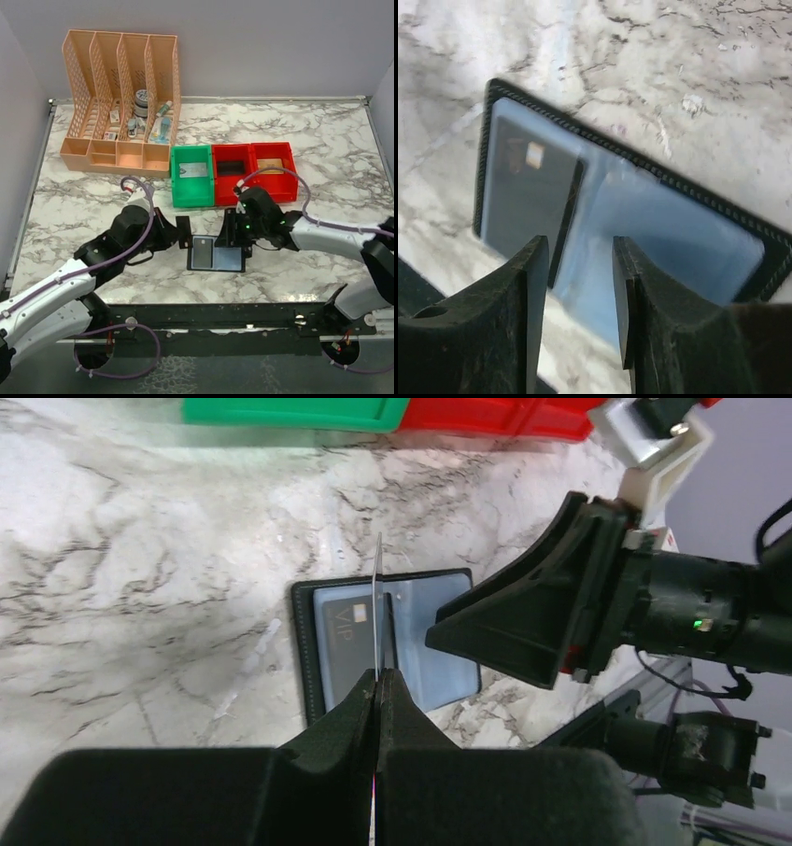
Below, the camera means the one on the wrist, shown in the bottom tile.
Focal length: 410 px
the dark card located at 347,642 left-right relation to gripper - left
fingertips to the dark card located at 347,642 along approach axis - 7 cm
